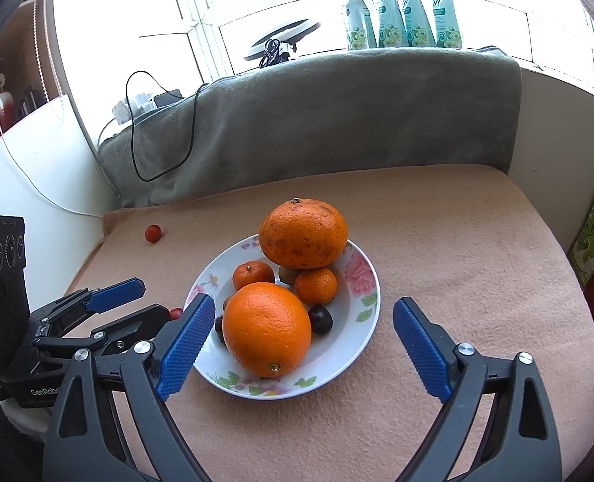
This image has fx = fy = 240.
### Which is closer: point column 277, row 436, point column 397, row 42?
point column 277, row 436

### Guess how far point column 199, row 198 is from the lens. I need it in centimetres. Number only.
41.9

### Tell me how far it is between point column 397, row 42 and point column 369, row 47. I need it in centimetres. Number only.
6.1

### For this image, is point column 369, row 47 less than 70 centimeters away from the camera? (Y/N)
Y

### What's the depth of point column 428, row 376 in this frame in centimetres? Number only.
6.9

